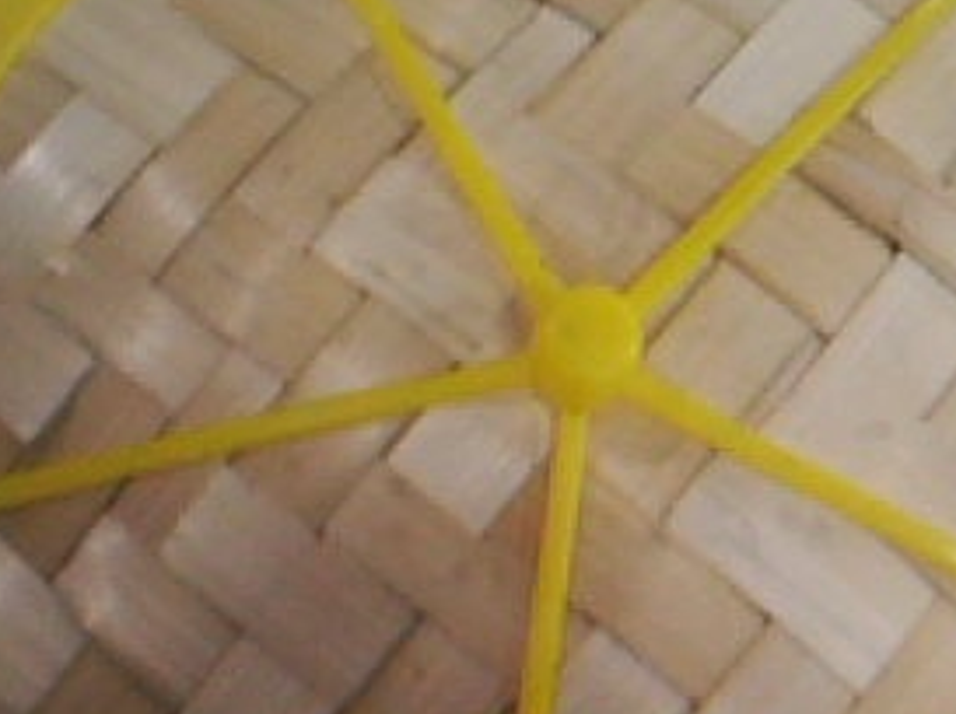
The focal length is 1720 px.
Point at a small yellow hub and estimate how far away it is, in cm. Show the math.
Location: (586, 351)
Edges: (547, 393), (623, 298)
Apparent size = sqrt((623 - 547)**2 + (393 - 298)**2) = 122 px
Physical size ~ 1.6 cm
Distance from the camera = focal length * physical size / apparent size = 1720 * 1.6 / 122 = 22.6 cm
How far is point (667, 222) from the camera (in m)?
0.233
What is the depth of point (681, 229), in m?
0.233
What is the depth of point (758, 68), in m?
0.243
